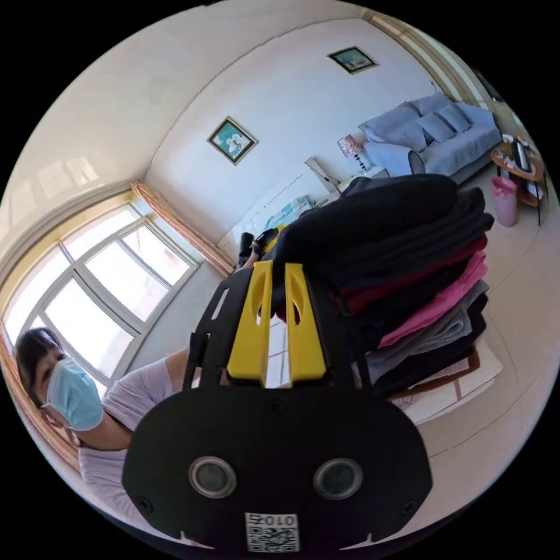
Relative to the camera, the spot at [201, 186] is deeper than the spot at [331, 339] by 1.97 meters.
The spot at [319, 161] and the spot at [237, 185] are 1.19 meters apart.
The difference in camera distance, the spot at [237, 185] minus the spot at [319, 161], is 0.27 meters.
